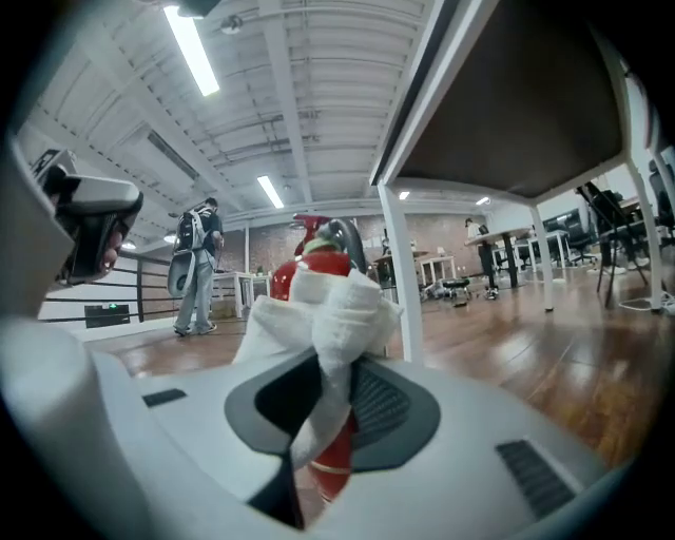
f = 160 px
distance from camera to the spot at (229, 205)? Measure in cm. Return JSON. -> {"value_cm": 380.6}
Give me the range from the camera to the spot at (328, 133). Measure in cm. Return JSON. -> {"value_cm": 230.7}
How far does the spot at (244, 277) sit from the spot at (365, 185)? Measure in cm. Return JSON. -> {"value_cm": 366.3}
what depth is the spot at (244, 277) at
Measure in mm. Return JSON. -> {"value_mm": 2739}
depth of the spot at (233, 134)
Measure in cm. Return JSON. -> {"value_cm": 190.4}
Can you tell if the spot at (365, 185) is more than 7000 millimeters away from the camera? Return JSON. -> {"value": false}
